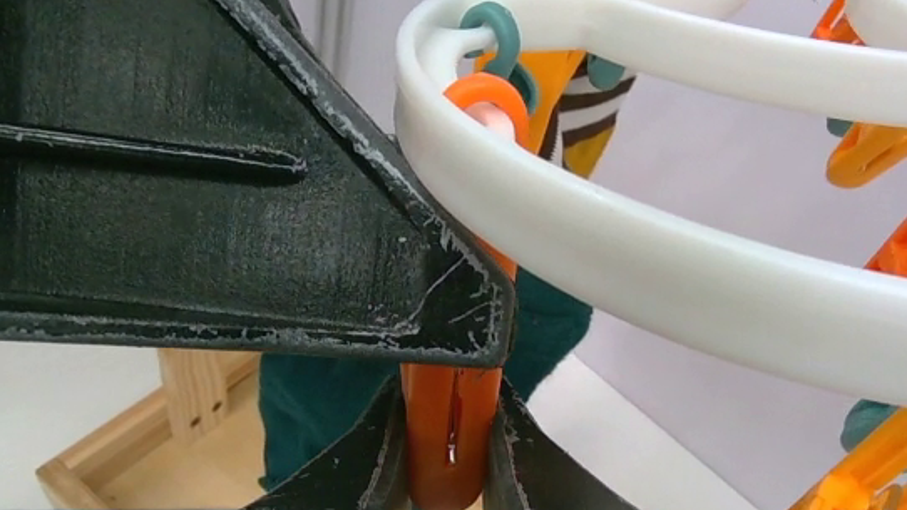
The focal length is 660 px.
> Which is closer to the manipulator's fingertips, the teal clip @ x=489, y=14 or the orange clip @ x=452, y=402?
a: the teal clip
b: the orange clip
b
